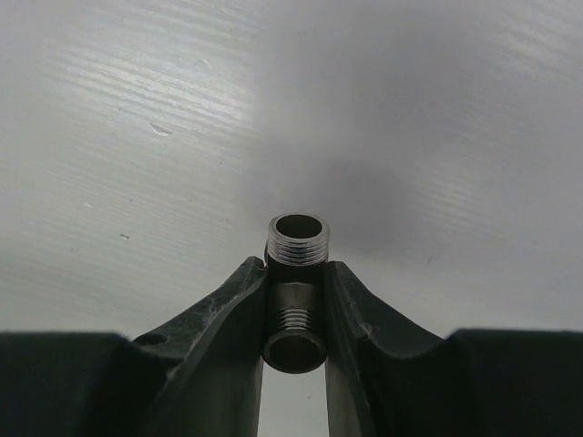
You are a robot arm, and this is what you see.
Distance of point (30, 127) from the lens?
0.162m or so.
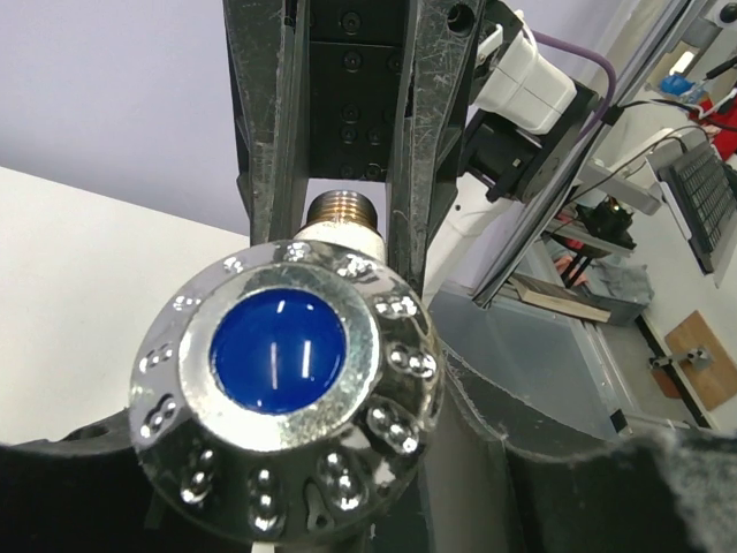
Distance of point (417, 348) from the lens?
0.067m or so.
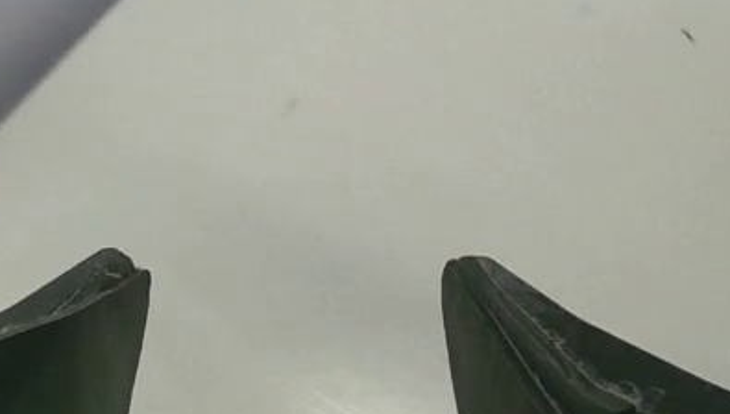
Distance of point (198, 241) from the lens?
0.649m or so.
